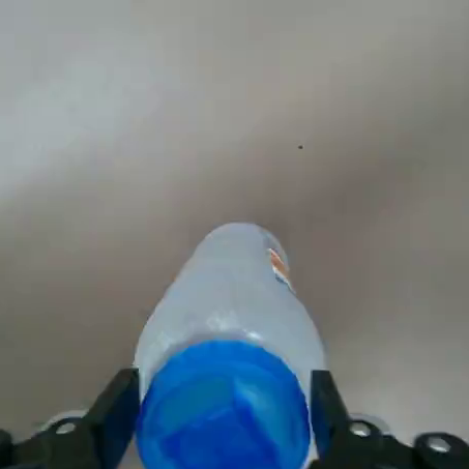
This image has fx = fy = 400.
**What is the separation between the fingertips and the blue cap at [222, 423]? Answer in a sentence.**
I estimate 37 mm.

